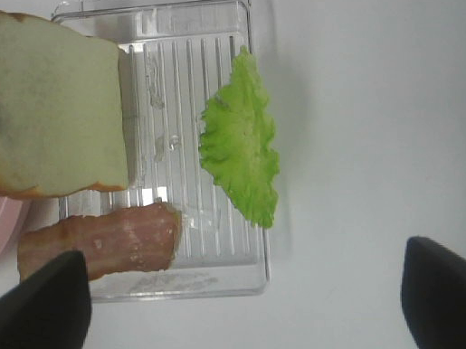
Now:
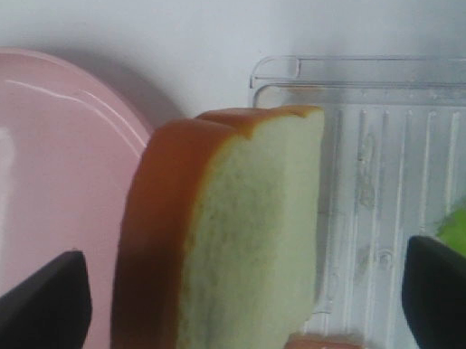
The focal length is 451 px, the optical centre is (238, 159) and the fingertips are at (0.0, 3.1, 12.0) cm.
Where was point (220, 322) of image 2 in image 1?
[8, 121]
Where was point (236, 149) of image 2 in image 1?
[8, 22]
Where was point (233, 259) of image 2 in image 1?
[16, 89]
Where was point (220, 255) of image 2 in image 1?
[2, 80]
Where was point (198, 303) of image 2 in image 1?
out of view
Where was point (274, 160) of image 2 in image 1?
[52, 47]
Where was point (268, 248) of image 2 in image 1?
[53, 102]
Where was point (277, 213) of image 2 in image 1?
[61, 83]
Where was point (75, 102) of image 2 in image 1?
out of view
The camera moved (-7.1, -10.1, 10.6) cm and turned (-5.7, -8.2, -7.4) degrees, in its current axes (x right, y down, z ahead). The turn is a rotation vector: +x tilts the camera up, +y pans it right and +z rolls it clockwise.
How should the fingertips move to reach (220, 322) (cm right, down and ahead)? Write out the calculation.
Match in image 1: (8, 121)
Lens distortion: small
With the camera's turn undone = (8, 121) rotated by (5.7, 8.2, 7.4) degrees = (90, 55)
Parallax in y = 55 - 322 = -267 px
Pixels from centre = 55 - 159 = -104 px
Depth = (focal length · move down - pixels from centre · move ahead) / parallax = (451 · (-10.1) - (-104) · 10.6) / (-267) = (-4555.1 - (-1102.4)) / (-267) = -3452.7 / (-267) = 12.9 cm
Right of the camera = (x - centre x) · depth / focal length = (220 - 238) · 12.9 / 451 = -0.5 cm
Down from the camera = (y - centre y) · depth / focal length = (322 - 159) · 12.9 / 451 = 4.7 cm
From the fingertips = (right, down, depth) - fingertips = (-0.5, 4.7, 12.9) - (0.0, 3.1, 12.0) = (-0.5, 1.6, 0.9) cm
Between the fingers? maybe
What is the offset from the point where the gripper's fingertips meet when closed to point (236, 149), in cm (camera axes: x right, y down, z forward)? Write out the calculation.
Match in image 1: (8, 22)
Lens distortion: small
With the camera's turn undone = (8, 22) rotated by (5.7, 8.2, 7.4) degrees = (99, -43)
Parallax in y = -43 - 149 = -192 px
Pixels from centre = -43 - 159 = -202 px
Depth = (focal length · move down - pixels from centre · move ahead) / parallax = (451 · (-10.1) - (-202) · 10.6) / (-192) = (-4555.1 - (-2141.2)) / (-192) = -2413.9 / (-192) = 12.6 cm
Right of the camera = (x - centre x) · depth / focal length = (236 - 238) · 12.6 / 451 = -0.1 cm
Down from the camera = (y - centre y) · depth / focal length = (149 - 159) · 12.6 / 451 = -0.3 cm
From the fingertips = (right, down, depth) - fingertips = (-0.1, -0.3, 12.6) - (0.0, 3.1, 12.0) = (-0.1, -3.4, 0.6) cm
Between the fingers? no
